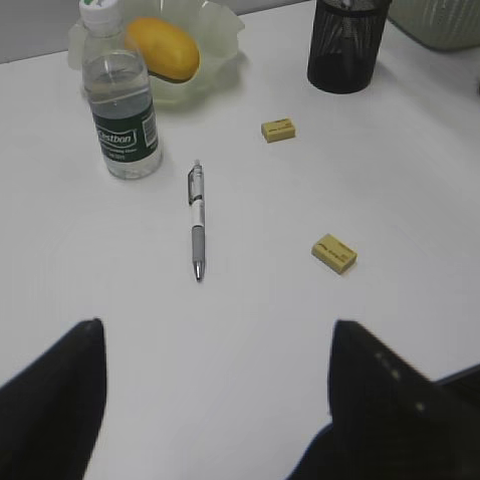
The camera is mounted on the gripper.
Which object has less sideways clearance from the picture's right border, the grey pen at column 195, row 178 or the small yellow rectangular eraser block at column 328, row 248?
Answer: The small yellow rectangular eraser block
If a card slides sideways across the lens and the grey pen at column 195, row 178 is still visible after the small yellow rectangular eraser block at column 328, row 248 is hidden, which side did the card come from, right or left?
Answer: Right
